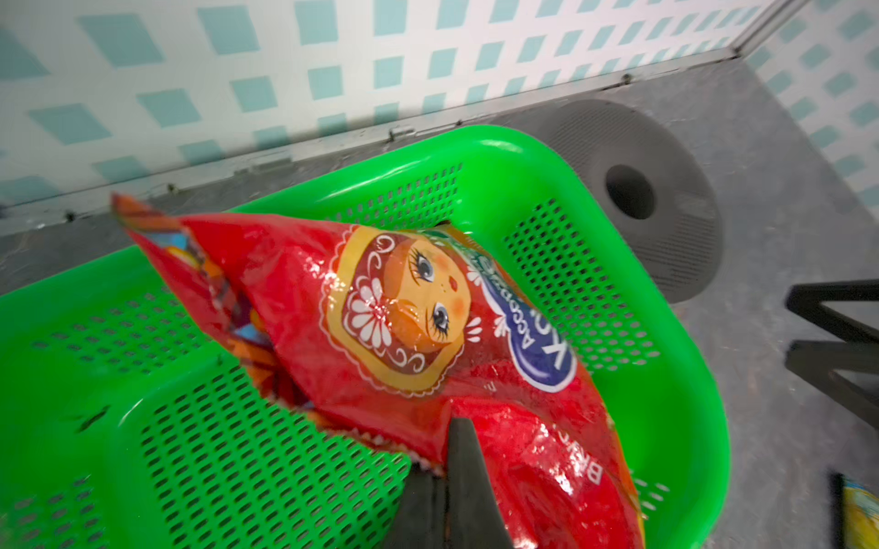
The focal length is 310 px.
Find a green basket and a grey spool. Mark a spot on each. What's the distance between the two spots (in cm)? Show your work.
Green basket: pixel (151, 454), depth ~ 19.4 cm
Grey spool: pixel (642, 176), depth ~ 29.4 cm
Offset across the image ~ 42.1 cm
Depth offset = 29.4 - 19.4 = 10.0 cm
Total distance = sqrt(offset across the image**2 + depth offset**2) = sqrt(42.1**2 + 10.0**2) = 43.3 cm
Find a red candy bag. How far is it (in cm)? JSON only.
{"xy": [382, 330], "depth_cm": 10.8}
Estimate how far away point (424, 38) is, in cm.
28.9
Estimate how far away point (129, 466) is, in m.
0.19
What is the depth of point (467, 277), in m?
0.16
